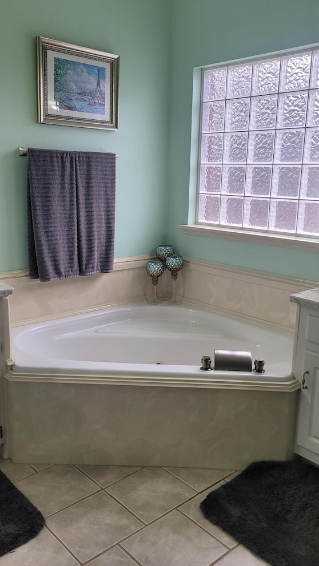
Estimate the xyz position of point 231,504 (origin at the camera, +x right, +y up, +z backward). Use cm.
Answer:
(30, -92, -206)

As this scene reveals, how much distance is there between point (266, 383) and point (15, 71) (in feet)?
6.83

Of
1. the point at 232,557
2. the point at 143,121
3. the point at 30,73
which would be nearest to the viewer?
the point at 232,557

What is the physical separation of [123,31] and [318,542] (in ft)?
9.70

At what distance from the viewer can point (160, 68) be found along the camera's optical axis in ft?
11.0

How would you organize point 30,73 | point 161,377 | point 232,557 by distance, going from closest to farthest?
point 232,557 < point 161,377 < point 30,73

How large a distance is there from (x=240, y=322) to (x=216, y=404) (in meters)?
0.90

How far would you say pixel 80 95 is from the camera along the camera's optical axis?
292cm

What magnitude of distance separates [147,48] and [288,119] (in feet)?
3.61

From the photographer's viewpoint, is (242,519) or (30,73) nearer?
(242,519)

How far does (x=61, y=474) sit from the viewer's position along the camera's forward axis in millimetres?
2260

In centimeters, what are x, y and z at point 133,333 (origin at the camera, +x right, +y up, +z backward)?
(-16, -32, -309)

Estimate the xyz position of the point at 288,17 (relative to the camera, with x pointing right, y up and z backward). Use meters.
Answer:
(0.70, 1.44, -2.66)

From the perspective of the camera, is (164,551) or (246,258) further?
(246,258)

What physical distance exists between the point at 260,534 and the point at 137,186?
2.27 metres

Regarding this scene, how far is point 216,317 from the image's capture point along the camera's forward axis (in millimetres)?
3186

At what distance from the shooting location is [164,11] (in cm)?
328

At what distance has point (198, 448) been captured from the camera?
7.57ft

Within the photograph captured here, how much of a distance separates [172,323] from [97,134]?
51.2 inches

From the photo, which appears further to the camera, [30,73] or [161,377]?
[30,73]

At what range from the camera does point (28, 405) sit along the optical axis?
7.44 feet

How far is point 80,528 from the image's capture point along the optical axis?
1.94m

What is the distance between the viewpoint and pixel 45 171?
2.79 metres
